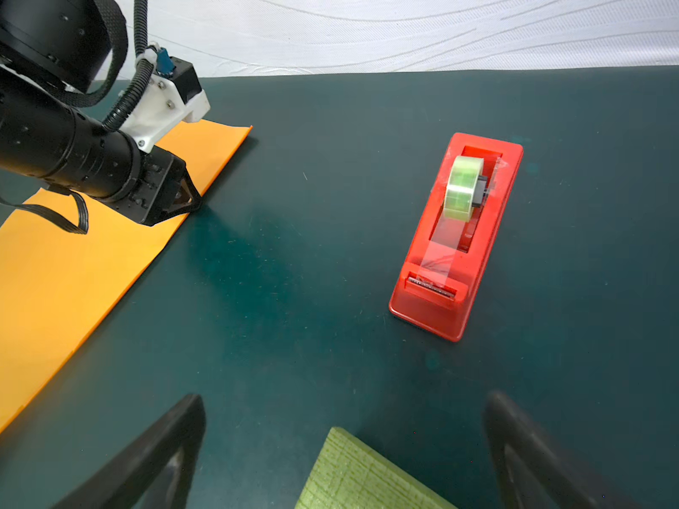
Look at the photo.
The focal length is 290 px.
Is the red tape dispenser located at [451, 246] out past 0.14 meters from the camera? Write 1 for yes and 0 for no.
1
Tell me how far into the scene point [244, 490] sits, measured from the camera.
0.211 meters.
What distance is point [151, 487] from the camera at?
0.075 meters.
